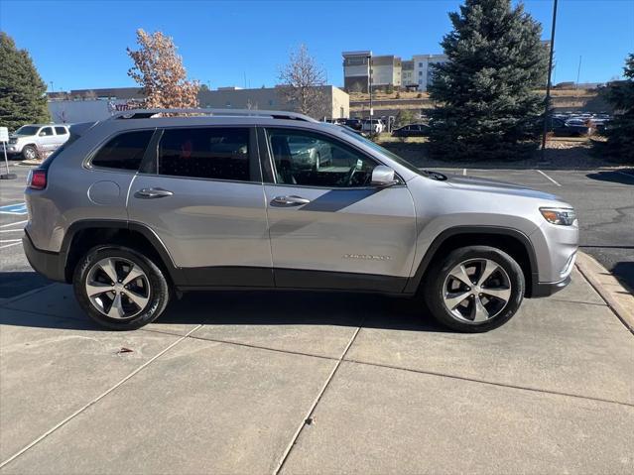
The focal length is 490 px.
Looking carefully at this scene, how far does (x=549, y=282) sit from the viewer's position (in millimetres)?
3856

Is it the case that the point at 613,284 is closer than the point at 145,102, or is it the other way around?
the point at 613,284

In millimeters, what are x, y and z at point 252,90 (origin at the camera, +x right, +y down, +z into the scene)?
(-6799, -15476, 52037)

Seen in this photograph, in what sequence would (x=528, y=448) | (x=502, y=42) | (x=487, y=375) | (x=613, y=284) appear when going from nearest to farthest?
(x=528, y=448), (x=487, y=375), (x=613, y=284), (x=502, y=42)

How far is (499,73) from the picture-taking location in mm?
20352

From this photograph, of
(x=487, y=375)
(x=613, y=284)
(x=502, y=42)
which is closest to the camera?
(x=487, y=375)

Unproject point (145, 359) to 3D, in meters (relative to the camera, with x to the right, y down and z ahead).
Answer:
(-1.28, 0.91, 3.67)

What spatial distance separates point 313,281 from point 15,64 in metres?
38.1

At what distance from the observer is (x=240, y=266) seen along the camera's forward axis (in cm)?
397

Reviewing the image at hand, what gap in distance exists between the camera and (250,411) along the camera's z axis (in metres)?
2.97

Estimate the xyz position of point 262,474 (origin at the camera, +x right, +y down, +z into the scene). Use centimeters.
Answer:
(-27, 117, 244)

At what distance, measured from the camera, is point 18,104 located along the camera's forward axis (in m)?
34.1

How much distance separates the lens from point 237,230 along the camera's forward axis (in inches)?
152

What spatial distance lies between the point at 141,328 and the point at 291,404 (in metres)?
1.82

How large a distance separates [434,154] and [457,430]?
21476mm

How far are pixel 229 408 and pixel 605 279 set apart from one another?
4550 mm

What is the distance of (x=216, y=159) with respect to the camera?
3.96 meters

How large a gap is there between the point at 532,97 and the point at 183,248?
20895mm

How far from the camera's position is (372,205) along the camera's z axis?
373 cm

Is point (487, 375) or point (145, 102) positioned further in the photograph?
point (145, 102)

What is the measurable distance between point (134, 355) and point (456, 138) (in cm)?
2025

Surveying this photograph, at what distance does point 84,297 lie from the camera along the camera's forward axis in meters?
4.12

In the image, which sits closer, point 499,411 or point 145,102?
point 499,411
